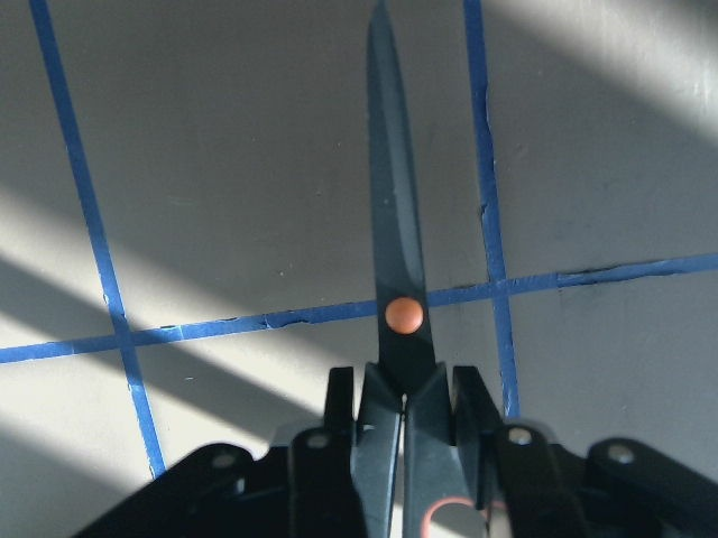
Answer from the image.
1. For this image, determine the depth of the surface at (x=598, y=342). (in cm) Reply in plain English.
33.2 cm.
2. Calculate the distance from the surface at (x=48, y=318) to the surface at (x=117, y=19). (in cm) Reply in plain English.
About 18.5 cm apart.
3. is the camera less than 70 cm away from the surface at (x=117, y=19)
yep
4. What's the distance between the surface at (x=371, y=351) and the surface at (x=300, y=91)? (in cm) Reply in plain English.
About 16.3 cm apart.
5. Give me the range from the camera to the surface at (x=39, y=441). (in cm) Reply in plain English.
Looks like 34.7 cm.
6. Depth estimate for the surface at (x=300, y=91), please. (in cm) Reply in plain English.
29.8 cm or so.
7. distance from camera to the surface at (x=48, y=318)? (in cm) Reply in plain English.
About 32.9 cm from the camera.
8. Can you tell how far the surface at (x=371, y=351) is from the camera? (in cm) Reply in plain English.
Close to 33.3 cm.
